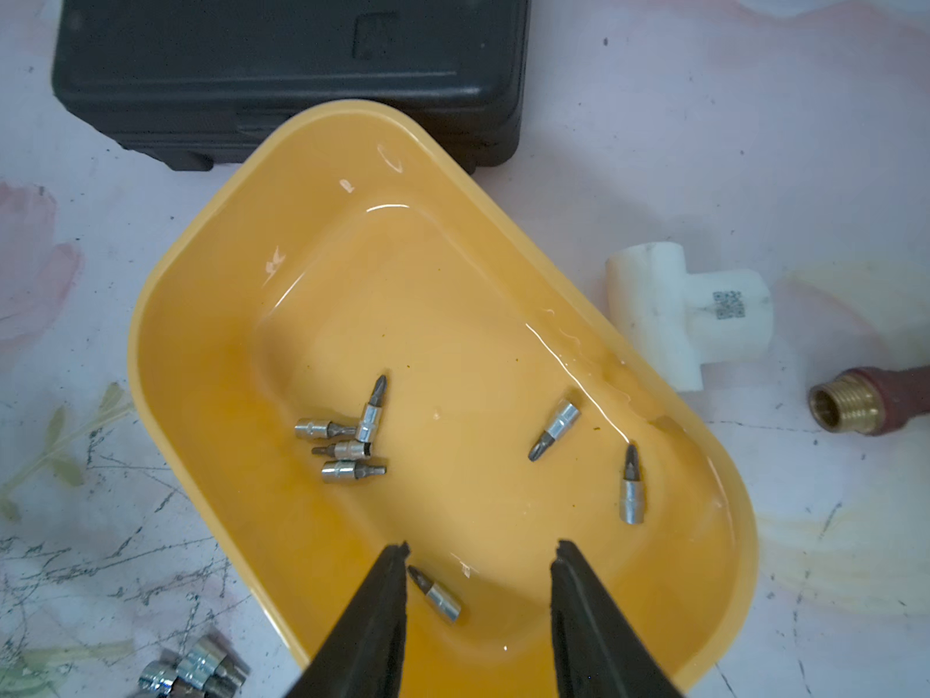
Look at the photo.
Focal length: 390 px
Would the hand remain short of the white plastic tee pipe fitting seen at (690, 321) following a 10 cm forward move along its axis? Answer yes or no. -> No
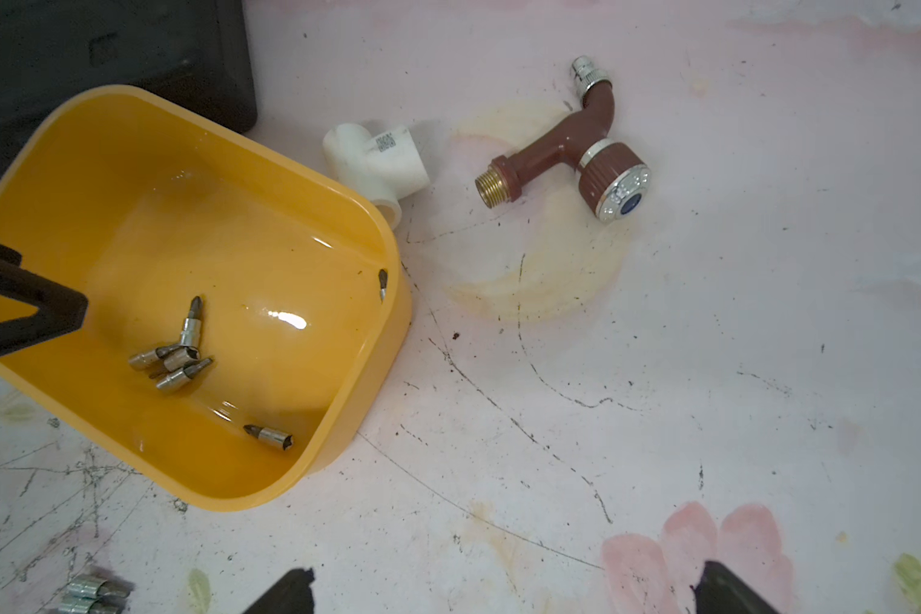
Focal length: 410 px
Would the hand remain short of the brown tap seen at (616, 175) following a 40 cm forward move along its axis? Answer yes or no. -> No
